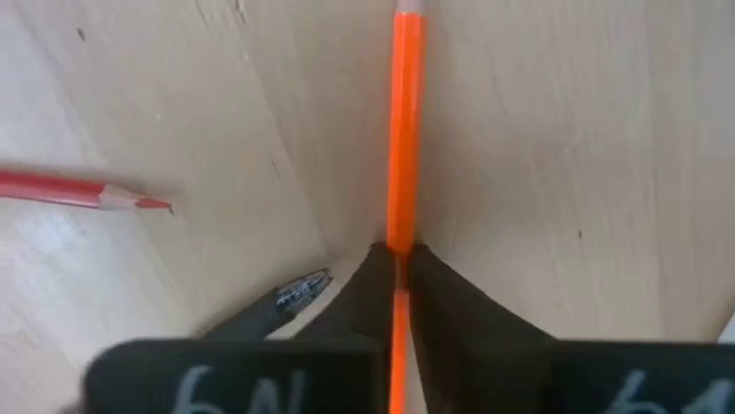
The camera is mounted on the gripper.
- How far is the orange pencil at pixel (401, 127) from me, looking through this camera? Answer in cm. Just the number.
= 8.3
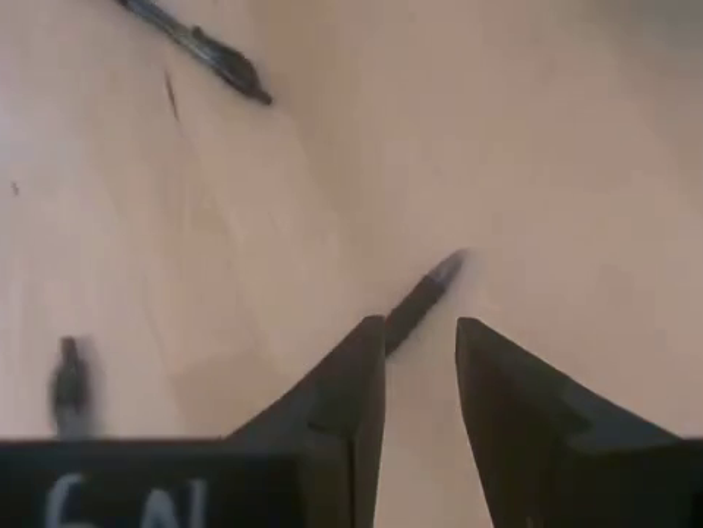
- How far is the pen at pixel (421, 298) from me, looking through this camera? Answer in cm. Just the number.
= 19.4
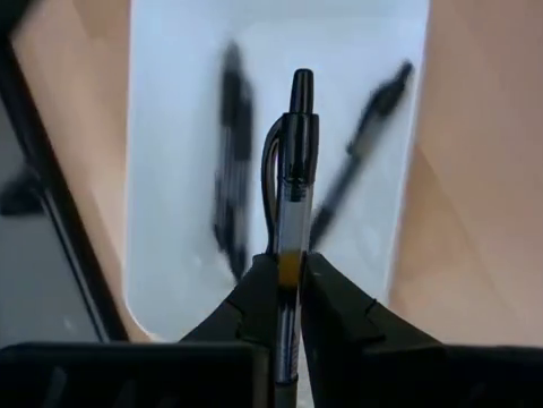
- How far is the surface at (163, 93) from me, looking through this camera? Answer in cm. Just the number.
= 21.3
